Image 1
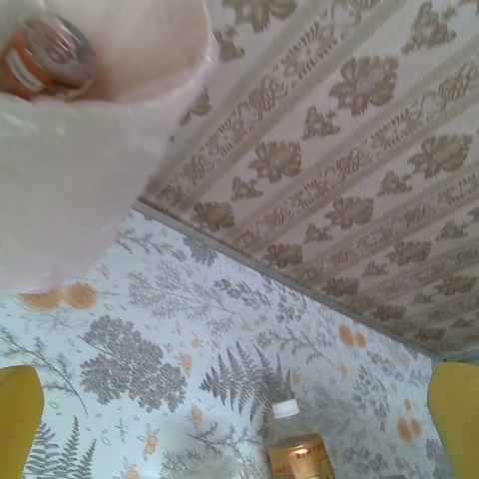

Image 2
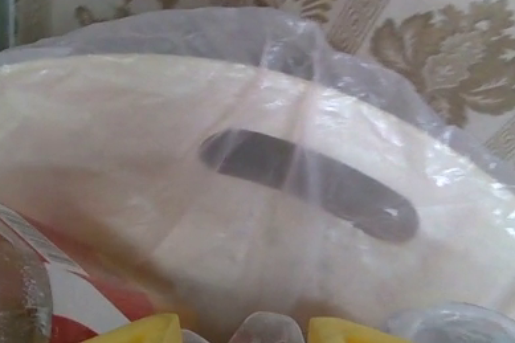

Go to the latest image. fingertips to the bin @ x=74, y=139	10.4 centimeters.
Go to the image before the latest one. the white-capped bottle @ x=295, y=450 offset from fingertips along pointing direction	19.9 centimeters.
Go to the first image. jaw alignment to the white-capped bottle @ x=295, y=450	7.0 centimeters right / 30.3 centimeters down.
